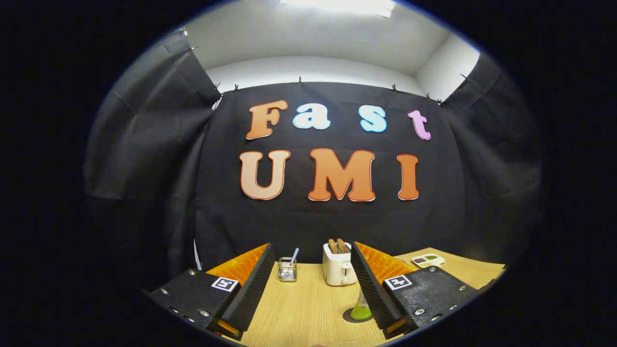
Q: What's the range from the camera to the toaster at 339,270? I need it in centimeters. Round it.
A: About 45 centimeters.
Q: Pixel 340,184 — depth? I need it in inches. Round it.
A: Roughly 31 inches from the viewpoint.
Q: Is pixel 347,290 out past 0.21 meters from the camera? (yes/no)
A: yes
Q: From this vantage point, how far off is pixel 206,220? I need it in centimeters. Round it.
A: It's about 76 centimeters away.
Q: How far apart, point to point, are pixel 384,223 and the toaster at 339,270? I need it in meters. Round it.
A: It's about 0.43 meters.
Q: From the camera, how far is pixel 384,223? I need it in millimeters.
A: The depth is 753 millimeters.
